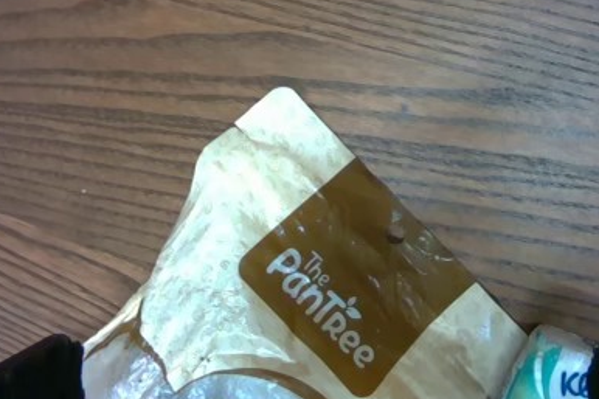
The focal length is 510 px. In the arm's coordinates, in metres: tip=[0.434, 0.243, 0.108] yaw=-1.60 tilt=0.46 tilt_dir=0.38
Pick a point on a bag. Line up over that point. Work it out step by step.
Bag: at (322, 291)
Going straight down, the gripper lands at: (400, 264)
Offset right in the picture ≈ -0.028 m
Offset up in the picture ≈ -0.009 m
Picture right, in the arm's axes = (cos(yaw), sin(yaw)) = (cos(-1.60), sin(-1.60)) = (-0.029, -1.000)
Picture up, in the arm's axes = (-sin(yaw), cos(yaw)) = (1.000, -0.029)
Move = offset right × picture right + offset up × picture up = -0.028 × (-0.029, -1.000) + (-0.009) × (1.000, -0.029) = (-0.008, 0.028) m
Target = tip + move = (0.434, 0.243) + (-0.008, 0.028) = (0.426, 0.271) m
Length of the move = √((-0.008)² + 0.028²) = 0.029 m
Already lined up (within 0.02 m)? 0.029 ≥ 0.02, so no
